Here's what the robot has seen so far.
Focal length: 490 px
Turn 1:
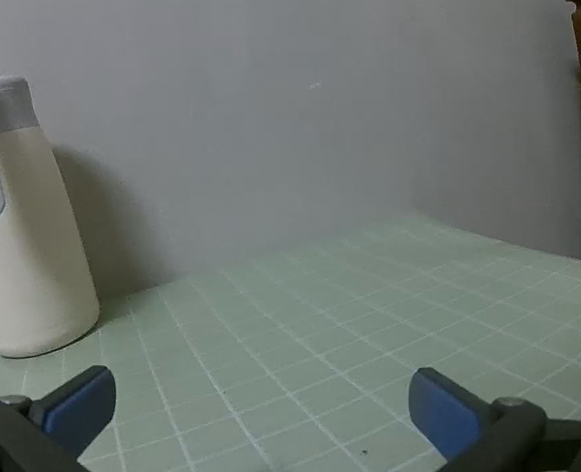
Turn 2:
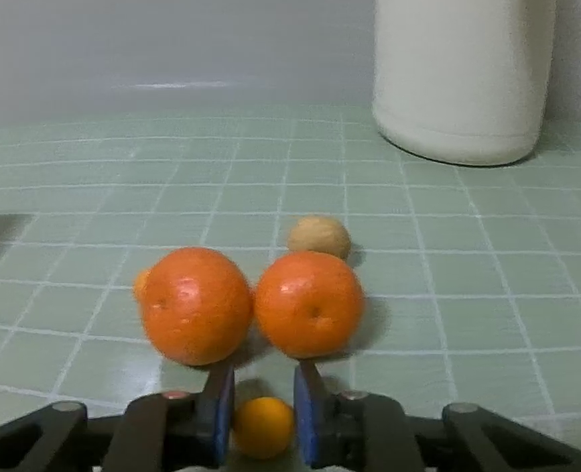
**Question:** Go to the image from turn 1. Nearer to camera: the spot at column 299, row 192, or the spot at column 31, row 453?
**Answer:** The spot at column 31, row 453.

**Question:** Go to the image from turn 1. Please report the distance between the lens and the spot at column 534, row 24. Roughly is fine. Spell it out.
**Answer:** Seventy-nine centimetres.

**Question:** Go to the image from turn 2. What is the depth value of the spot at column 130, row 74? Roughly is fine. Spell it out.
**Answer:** Forty-five centimetres.

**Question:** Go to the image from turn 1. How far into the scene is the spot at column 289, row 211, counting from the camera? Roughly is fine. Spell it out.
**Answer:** Sixty-five centimetres.

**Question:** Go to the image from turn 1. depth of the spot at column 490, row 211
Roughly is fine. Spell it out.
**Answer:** Seventy-nine centimetres.

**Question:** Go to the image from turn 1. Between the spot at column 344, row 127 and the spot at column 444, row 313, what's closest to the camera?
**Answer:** The spot at column 444, row 313.

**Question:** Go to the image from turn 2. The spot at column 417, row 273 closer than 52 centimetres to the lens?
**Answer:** Yep.

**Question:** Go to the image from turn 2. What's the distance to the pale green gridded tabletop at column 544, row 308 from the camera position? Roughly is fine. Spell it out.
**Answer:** Twenty-one centimetres.

